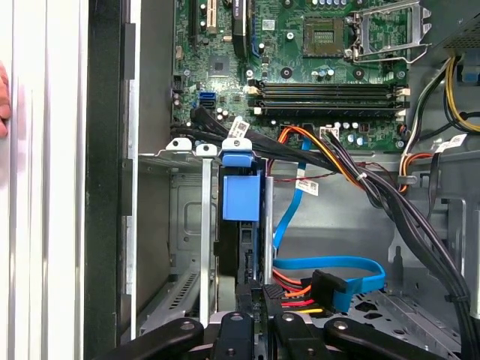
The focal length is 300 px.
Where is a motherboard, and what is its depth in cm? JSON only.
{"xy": [272, 63], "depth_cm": 31.3}
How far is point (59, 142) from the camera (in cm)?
34.4
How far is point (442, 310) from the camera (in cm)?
25.0
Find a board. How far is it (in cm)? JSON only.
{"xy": [207, 67], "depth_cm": 31.5}
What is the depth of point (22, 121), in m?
0.346
